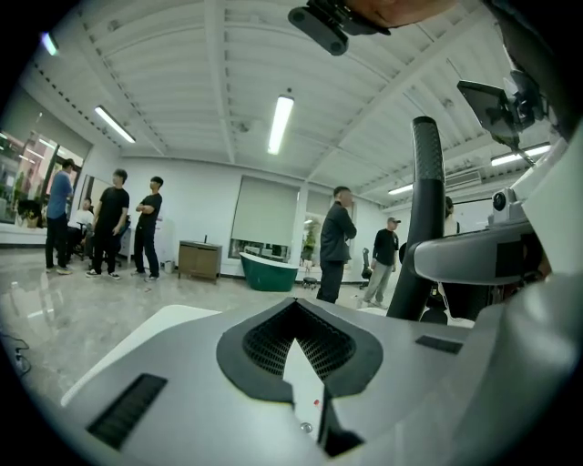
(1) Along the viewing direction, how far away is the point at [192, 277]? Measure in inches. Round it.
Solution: about 91 inches
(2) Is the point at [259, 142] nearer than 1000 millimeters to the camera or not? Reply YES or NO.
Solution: NO
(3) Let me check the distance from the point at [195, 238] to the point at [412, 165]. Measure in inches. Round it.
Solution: about 190 inches
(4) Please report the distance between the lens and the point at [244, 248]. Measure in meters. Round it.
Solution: about 3.09 meters
